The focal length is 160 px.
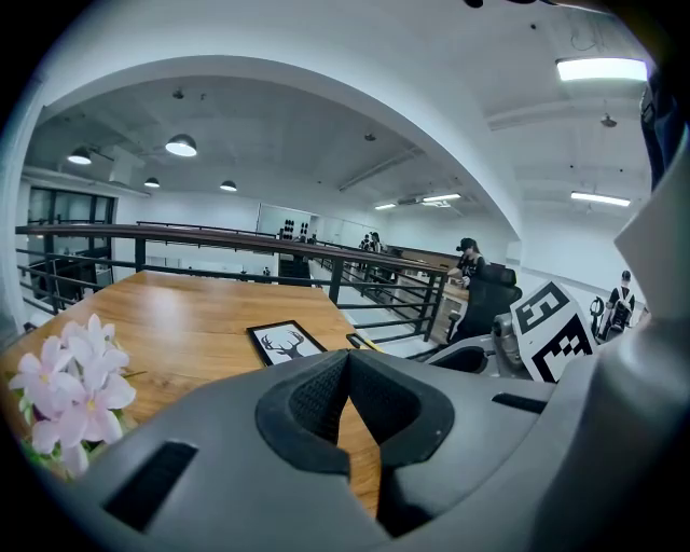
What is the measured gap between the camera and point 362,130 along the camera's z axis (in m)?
2.663

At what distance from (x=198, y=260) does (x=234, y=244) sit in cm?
554.0

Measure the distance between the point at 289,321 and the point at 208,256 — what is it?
6004 millimetres

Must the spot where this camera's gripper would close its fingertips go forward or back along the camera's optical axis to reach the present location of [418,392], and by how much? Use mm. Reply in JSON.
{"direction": "back", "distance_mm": 54}

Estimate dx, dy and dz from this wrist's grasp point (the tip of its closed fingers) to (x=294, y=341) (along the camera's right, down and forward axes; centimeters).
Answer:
(-14.5, 12.8, 29.6)

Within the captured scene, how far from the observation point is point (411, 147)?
9.502 ft

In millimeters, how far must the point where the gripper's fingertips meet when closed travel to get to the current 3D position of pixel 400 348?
1712

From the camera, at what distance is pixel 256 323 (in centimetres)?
44.7

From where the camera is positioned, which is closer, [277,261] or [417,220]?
[277,261]

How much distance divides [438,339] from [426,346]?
0.312m

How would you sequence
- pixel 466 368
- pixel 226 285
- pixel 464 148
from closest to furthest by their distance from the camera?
pixel 466 368 < pixel 226 285 < pixel 464 148

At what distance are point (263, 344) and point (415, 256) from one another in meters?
5.884

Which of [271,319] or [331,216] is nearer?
[271,319]

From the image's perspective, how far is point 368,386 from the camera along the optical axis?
0.084m

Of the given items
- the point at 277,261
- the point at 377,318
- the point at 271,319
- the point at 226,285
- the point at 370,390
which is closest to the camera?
the point at 370,390

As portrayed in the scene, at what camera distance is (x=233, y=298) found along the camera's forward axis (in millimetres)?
563

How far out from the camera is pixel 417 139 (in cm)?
119.8

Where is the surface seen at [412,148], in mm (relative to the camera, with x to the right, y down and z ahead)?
(1448, -2755, 2884)

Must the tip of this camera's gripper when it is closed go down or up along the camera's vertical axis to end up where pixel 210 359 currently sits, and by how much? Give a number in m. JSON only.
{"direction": "down", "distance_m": 0.131}

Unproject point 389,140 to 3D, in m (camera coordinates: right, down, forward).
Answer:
(0.934, -2.860, 2.842)

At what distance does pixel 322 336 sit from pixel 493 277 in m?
1.720

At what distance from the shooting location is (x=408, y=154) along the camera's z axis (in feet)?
10.331

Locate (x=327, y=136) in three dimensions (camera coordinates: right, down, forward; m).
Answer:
(-0.417, -3.034, 2.933)

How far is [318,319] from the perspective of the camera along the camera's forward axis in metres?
0.573

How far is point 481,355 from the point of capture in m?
0.149

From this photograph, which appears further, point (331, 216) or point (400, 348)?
point (331, 216)

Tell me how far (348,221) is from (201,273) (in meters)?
5.667
